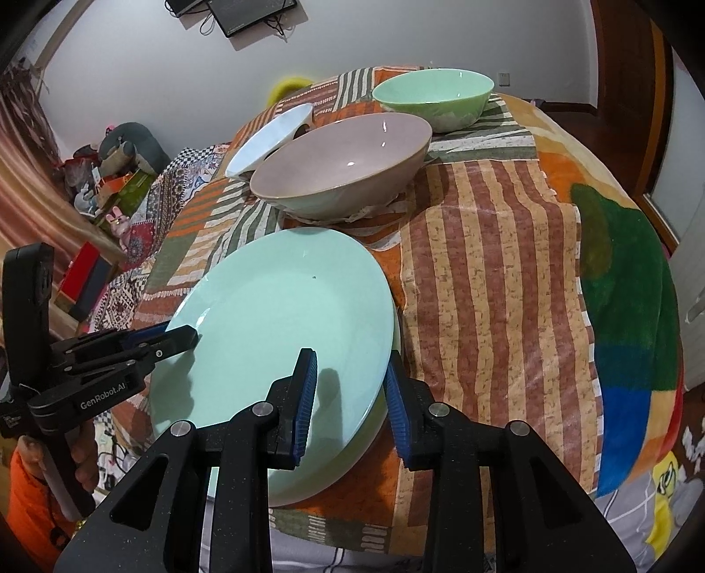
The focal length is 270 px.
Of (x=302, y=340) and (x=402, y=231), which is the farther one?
(x=402, y=231)

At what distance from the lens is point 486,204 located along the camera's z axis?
0.155 m

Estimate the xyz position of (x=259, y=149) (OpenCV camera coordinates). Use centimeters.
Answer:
(-12.5, -21.0, 34.4)

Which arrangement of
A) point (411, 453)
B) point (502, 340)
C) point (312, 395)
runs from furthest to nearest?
point (502, 340) → point (312, 395) → point (411, 453)

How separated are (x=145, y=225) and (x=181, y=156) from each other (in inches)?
11.93

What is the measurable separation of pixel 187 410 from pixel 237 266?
11.1 centimetres

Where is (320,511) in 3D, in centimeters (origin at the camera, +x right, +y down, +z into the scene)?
(-1.5, 12.8, 12.2)

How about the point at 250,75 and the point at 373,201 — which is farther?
the point at 250,75

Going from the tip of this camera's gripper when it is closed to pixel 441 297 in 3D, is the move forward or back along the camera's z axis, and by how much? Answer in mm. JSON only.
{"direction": "forward", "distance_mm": 21}

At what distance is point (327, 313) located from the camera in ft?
0.489

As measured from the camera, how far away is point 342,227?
0.203 metres

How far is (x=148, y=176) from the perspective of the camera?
1.234 meters

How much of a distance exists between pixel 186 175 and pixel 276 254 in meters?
0.915

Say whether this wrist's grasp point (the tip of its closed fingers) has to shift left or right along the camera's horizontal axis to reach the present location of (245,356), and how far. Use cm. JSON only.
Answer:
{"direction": "left", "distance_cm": 6.3}

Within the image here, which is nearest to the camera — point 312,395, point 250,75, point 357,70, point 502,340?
point 312,395

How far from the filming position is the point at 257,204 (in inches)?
11.24

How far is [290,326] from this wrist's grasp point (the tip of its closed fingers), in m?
0.046

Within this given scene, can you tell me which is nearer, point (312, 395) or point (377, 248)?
point (312, 395)

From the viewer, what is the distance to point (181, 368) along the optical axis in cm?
16.5

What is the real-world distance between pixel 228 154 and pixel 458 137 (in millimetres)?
655

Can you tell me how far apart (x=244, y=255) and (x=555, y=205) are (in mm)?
225

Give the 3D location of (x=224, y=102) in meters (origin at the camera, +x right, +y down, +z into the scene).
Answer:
(-0.687, -1.085, 1.157)

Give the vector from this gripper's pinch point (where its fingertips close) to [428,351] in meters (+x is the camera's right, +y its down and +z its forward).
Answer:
(0.045, -0.005, 0.015)

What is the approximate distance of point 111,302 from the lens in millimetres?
633

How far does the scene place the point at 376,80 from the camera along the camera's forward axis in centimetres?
52.7

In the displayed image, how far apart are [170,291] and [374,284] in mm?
284

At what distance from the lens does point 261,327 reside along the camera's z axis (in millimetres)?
164
